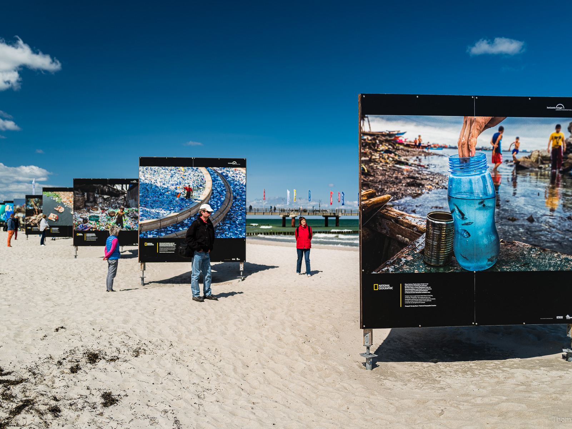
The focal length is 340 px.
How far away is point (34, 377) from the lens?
3.64 meters

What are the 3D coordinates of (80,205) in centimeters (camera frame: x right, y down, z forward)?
(-857, -37, 1425)

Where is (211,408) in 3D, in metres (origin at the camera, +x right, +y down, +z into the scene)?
(-0.77, 2.02, 3.56)

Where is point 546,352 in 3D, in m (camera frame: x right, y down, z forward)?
(3.97, 2.10, 5.20)

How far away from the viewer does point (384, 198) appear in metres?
4.26

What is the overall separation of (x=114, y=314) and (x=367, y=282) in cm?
440

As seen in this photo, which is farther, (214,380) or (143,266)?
(143,266)

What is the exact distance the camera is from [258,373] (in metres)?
4.45

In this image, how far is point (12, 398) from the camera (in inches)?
128

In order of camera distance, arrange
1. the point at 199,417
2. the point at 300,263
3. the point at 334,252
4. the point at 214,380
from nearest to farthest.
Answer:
the point at 199,417 < the point at 214,380 < the point at 300,263 < the point at 334,252

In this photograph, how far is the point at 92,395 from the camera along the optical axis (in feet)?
11.5

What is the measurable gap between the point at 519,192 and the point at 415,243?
1.50 metres

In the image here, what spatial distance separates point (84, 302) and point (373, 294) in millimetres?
5836

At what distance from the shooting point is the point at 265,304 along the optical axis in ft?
24.4

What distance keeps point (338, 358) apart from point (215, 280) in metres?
5.85

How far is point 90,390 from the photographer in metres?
3.56

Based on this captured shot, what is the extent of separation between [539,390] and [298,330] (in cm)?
341

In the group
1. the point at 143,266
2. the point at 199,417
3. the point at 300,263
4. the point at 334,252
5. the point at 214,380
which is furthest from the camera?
the point at 334,252

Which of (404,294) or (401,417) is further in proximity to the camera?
(404,294)

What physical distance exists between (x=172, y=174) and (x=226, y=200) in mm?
1591

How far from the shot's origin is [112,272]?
325 inches

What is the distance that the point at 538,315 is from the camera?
4.50 m
